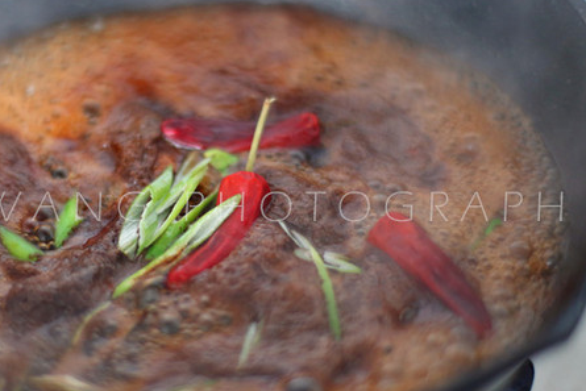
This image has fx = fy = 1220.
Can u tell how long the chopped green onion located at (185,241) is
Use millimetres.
approx. 47 mm

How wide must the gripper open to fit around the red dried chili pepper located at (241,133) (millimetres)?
approx. 10 mm

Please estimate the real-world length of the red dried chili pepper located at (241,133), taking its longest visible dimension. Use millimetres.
approx. 51 mm

